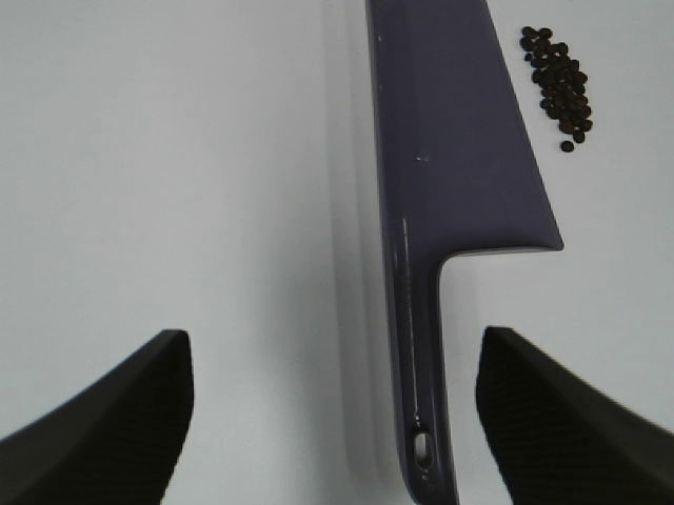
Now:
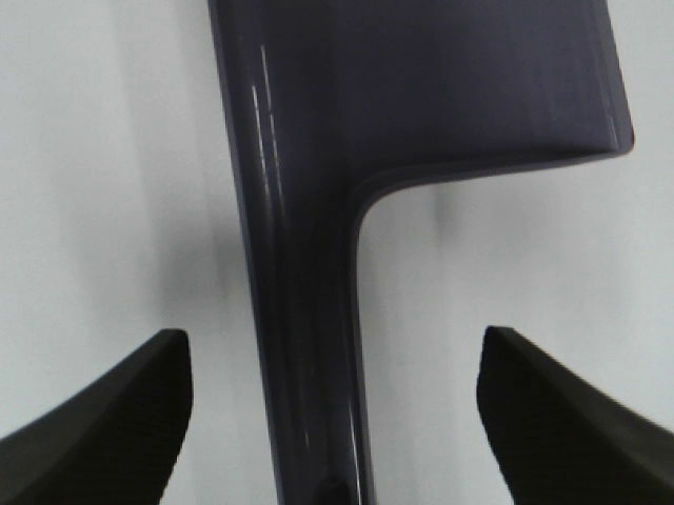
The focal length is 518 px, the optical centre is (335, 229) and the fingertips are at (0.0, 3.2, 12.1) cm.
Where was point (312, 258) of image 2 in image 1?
[416, 290]
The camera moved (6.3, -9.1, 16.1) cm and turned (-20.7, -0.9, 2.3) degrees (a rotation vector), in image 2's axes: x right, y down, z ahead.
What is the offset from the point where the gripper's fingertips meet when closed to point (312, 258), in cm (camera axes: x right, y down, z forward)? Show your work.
Same point in image 1: (416, 290)
Lens distortion: small
Without the rotation = (416, 290) rotated by (20.7, 0.9, -2.3) degrees = (425, 96)
Shift in y = 96 - 258 = -162 px
Pixels from centre = 96 - 229 = -133 px
Depth = (focal length · move down - pixels from centre · move ahead) / shift = (518 · (-9.1) - (-133) · 16.1) / (-162) = (-4713.8 - (-2141.3)) / (-162) = -2572.5 / (-162) = 15.9 cm
Right of the camera = (x - centre x) · depth / focal length = (312 - 335) · 15.9 / 518 = -0.7 cm
Down from the camera = (y - centre y) · depth / focal length = (258 - 229) · 15.9 / 518 = 0.9 cm
Offset = (right, down, depth) - fingertips = (-0.7, 0.9, 15.9) - (0.0, 3.2, 12.1) = (-0.7, -2.3, 3.8) cm
Between the fingers? no
